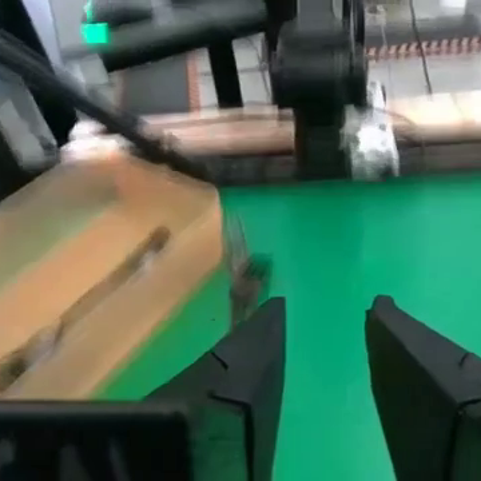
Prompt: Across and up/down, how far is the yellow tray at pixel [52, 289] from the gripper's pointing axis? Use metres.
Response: Left 0.229 m and down 0.130 m

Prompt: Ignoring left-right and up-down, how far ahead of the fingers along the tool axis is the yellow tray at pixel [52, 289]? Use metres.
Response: 0.272 m

